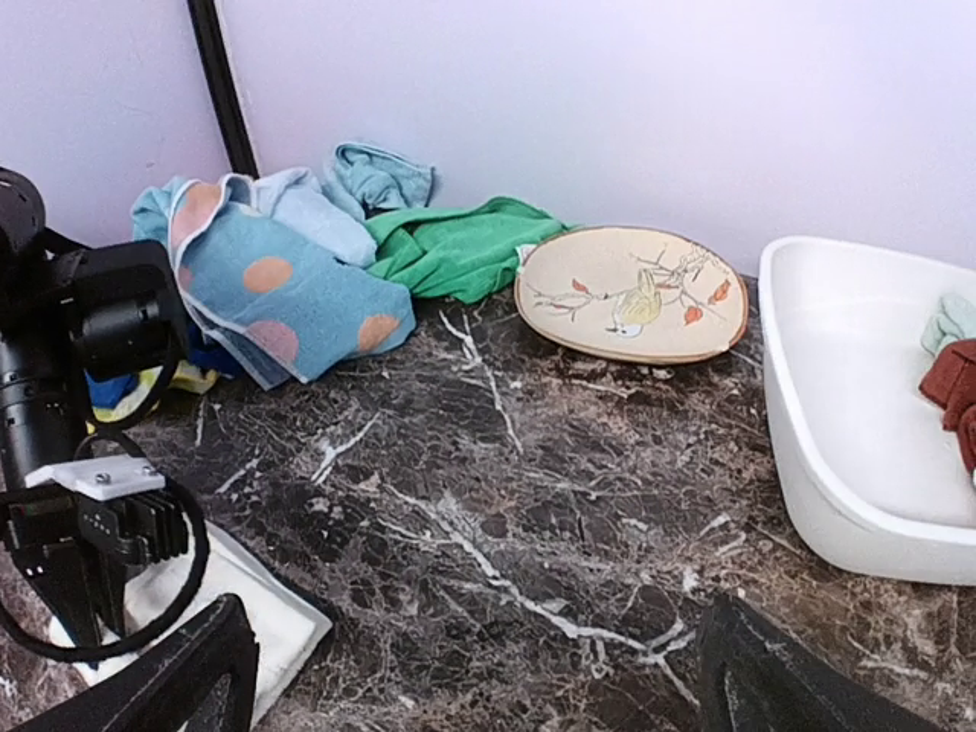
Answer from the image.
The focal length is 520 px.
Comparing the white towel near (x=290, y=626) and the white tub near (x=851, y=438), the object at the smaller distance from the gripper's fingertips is the white towel.
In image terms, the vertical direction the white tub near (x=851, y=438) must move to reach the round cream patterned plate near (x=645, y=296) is up.
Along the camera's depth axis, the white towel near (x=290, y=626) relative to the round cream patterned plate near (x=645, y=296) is closer.
